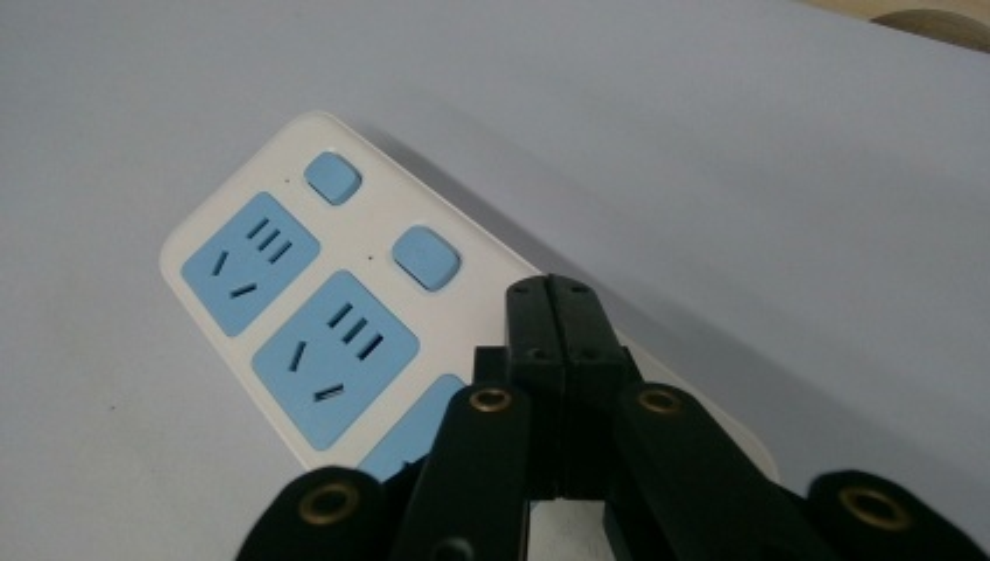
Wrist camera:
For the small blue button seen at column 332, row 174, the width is 1.2 cm.
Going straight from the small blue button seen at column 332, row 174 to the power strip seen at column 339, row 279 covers 3.3 cm.
